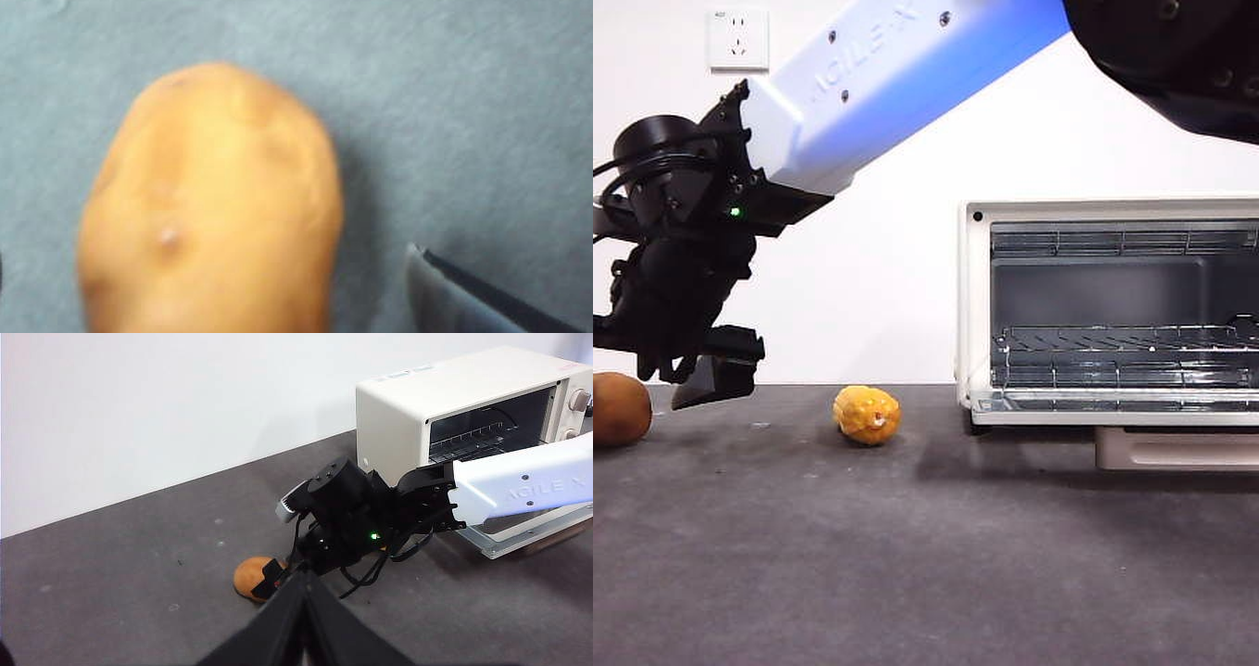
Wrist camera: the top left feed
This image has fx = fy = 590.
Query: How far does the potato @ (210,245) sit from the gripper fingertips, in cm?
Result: 1.3
